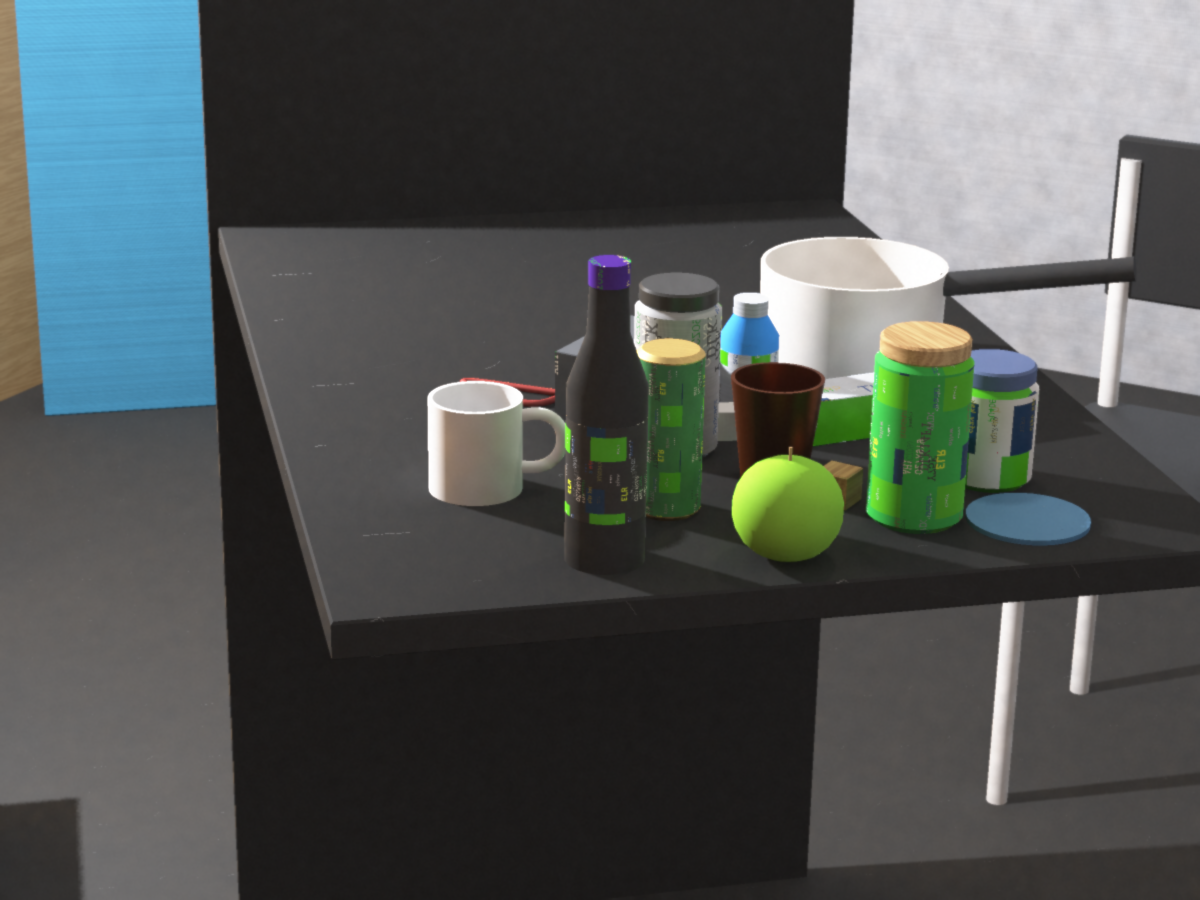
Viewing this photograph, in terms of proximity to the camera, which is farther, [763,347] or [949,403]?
[763,347]

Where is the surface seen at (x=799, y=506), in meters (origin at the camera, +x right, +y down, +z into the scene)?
(0.145, 0.041, 1.726)

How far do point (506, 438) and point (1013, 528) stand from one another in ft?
1.307

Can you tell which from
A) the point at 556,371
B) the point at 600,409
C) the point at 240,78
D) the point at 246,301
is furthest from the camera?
the point at 240,78

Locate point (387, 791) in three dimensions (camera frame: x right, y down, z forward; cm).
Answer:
(-25.8, 41.5, 288.6)

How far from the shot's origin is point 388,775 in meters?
2.878

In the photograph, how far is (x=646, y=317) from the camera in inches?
75.50

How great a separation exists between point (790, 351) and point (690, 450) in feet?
1.131

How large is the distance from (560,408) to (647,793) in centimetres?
107.4

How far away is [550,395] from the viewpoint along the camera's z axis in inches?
82.73

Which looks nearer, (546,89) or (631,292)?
(631,292)

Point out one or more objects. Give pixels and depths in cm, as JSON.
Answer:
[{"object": "can", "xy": [674, 427], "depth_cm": 180.7}, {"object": "jar", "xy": [1001, 421], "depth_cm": 187.6}]

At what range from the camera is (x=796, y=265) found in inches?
88.06

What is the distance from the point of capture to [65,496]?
13.867 ft

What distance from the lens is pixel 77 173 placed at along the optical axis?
14.585ft

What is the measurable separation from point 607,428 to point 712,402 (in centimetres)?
26.3

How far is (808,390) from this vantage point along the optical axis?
6.102ft

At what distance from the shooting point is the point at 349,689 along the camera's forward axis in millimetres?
2825
